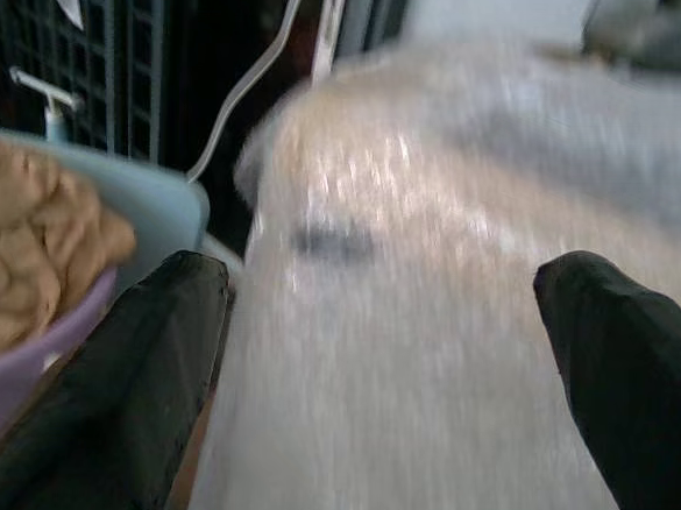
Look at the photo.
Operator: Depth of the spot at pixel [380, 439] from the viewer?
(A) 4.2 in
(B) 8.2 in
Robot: B
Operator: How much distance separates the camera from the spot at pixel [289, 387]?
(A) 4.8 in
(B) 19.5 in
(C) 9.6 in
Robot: C
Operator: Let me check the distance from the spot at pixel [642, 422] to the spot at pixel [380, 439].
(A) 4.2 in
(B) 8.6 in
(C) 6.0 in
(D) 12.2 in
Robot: C
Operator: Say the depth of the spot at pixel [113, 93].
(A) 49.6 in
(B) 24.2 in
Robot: A
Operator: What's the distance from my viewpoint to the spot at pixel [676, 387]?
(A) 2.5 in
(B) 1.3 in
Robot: A
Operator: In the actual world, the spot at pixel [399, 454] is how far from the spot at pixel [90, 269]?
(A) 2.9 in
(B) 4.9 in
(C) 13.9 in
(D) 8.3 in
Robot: C
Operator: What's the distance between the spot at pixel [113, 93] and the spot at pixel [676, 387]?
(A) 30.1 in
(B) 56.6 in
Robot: B
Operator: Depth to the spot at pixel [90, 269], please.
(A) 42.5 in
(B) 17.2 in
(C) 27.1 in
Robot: B
